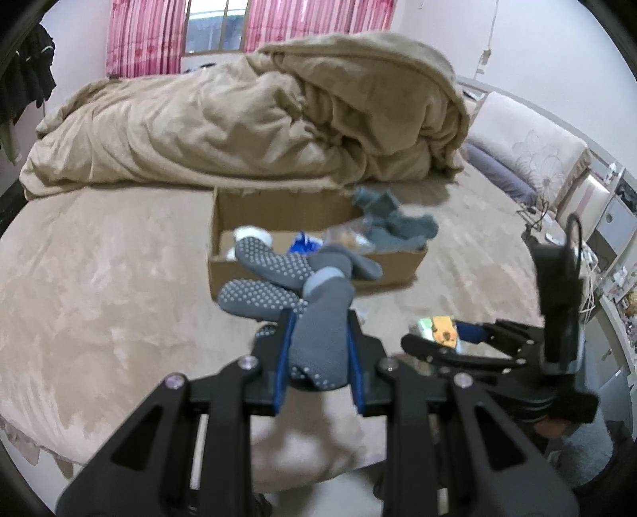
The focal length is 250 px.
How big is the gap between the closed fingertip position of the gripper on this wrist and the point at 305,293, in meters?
0.018

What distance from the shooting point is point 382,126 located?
1.329 feet

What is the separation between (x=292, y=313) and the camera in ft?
0.387

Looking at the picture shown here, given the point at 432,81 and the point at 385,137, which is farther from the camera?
the point at 385,137

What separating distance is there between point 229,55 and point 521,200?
2.811 m

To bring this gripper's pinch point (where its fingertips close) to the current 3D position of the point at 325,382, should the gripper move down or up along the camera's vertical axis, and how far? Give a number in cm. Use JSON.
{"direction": "down", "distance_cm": 1.9}

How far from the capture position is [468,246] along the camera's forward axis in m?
0.437

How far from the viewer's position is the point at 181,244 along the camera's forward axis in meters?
0.297

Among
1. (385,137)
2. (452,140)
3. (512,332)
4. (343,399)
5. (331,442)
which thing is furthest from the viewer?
(452,140)

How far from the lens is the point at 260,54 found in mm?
440

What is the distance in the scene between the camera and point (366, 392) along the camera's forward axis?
2.72 inches

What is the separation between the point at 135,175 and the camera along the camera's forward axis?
371mm

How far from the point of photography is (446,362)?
5.67 inches

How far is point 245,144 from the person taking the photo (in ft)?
1.252

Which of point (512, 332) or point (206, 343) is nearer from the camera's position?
point (512, 332)

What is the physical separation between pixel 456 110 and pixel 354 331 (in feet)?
1.853

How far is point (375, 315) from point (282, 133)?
1.093 feet

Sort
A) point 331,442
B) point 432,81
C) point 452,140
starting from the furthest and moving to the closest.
point 452,140 > point 432,81 > point 331,442

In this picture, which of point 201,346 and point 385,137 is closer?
point 201,346

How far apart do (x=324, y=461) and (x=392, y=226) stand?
0.286m

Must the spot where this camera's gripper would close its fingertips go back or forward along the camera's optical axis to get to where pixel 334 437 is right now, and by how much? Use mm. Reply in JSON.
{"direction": "forward", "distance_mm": 51}

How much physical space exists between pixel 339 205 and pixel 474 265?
280 millimetres

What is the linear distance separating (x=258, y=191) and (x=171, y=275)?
0.153 m

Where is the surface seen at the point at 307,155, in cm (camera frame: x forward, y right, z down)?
(43.9, -1.7, -19.4)

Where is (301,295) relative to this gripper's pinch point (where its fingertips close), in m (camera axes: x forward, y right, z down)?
(0.014, -0.009, -0.012)

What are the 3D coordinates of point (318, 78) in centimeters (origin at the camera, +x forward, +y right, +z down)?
(36.4, 0.3, -33.0)

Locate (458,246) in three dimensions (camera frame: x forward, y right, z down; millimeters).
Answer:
(425, 279, -22)
